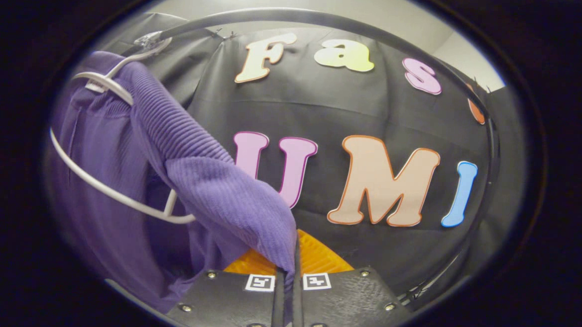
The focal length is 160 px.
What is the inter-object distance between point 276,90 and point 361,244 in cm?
70.3

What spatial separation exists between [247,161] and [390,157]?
47.8 centimetres

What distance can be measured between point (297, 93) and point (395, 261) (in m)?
0.804

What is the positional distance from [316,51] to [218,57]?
23.05 inches

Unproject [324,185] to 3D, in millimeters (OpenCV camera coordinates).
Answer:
(104, 76, 472)

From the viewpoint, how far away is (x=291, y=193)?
0.507m

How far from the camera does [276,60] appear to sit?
22.31 inches

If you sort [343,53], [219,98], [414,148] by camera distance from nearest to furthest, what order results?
1. [414,148]
2. [343,53]
3. [219,98]

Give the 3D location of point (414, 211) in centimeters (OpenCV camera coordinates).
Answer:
(41.5, 17.9, 39.0)

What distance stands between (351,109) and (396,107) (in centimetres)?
16.9

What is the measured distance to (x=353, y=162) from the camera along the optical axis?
42.7 centimetres

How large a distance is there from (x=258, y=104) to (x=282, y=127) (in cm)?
15.3

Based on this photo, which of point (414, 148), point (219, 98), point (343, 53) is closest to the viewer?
point (414, 148)

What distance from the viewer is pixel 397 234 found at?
409 mm

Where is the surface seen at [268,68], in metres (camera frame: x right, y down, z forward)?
(-0.096, -0.466, 0.569)

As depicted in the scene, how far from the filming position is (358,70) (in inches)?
18.59

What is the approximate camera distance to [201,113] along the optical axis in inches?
24.03

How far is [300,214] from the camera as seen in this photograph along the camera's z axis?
0.497 meters

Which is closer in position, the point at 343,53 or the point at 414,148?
the point at 414,148

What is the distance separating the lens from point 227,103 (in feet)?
1.959

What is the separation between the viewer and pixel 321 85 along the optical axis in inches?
19.47
